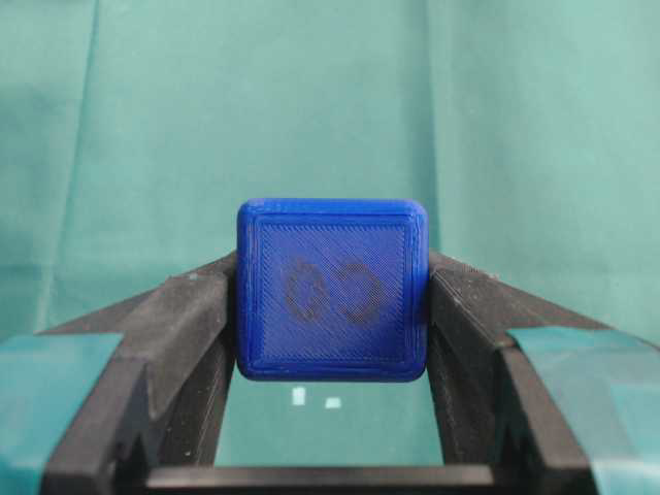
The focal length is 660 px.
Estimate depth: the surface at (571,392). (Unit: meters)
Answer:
Approx. 0.089 meters.
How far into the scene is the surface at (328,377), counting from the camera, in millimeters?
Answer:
Approx. 144 millimeters.
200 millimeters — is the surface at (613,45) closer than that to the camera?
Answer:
No.
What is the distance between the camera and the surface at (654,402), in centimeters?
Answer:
Approx. 8.9 centimeters.
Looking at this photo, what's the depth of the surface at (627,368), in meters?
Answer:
Approx. 0.091 meters.
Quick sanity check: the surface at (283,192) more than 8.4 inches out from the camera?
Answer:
Yes.
